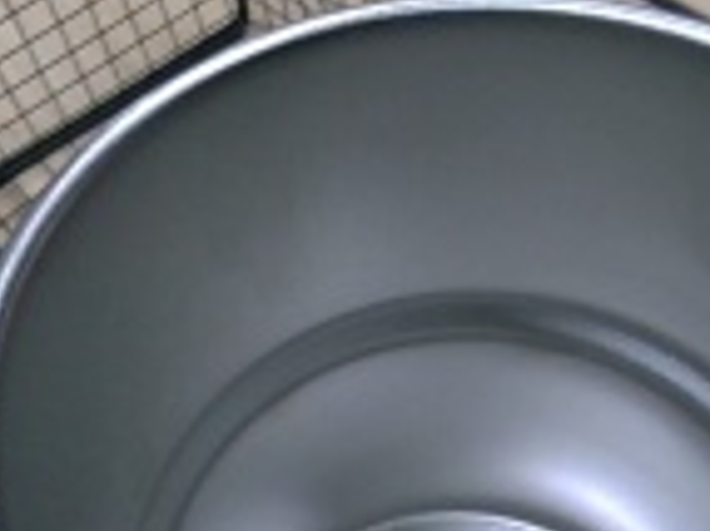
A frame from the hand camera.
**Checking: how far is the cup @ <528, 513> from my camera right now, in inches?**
5 inches, roughly.

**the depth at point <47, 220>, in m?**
0.08 meters from the camera.

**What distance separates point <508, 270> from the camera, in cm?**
Looks like 11 centimeters.

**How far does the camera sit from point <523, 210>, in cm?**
Looks like 10 centimeters.

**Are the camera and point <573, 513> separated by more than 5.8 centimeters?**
Yes

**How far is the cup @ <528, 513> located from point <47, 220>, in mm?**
It's about 68 millimeters.

